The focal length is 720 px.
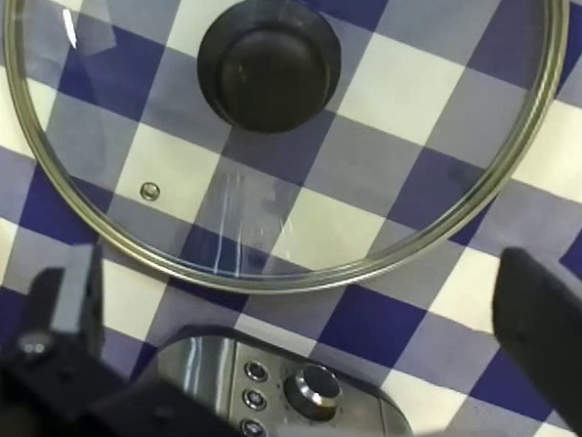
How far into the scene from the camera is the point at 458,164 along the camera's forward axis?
14.20 inches

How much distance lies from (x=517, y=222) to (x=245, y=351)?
0.147 metres

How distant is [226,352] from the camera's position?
36.5cm

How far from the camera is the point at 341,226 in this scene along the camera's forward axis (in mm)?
373

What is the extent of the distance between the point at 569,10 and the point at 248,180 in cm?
15.9

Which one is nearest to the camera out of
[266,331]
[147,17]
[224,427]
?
[224,427]

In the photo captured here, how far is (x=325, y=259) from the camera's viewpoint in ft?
1.250

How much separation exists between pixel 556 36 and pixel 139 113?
0.618 feet

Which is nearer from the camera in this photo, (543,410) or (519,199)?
(519,199)

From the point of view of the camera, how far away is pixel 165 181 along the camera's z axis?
0.359 meters

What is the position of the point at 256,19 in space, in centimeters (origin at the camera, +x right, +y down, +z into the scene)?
(-1.4, -7.9, 28.2)

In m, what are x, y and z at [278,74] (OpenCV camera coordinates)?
(-0.005, -0.057, 0.283)

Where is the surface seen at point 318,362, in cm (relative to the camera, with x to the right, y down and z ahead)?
(1.4, 7.9, 40.7)

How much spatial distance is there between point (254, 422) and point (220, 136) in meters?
0.136

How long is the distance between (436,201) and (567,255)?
2.76 inches

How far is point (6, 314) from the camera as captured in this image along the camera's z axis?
0.391 m

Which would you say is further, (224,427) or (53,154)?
(53,154)

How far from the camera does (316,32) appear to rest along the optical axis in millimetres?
287

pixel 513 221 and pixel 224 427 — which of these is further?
pixel 513 221

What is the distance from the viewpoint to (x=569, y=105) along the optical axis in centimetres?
35.0

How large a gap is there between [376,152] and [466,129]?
4.1cm

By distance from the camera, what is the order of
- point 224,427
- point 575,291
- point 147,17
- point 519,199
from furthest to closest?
point 519,199 → point 147,17 → point 575,291 → point 224,427

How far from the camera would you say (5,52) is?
1.039 ft
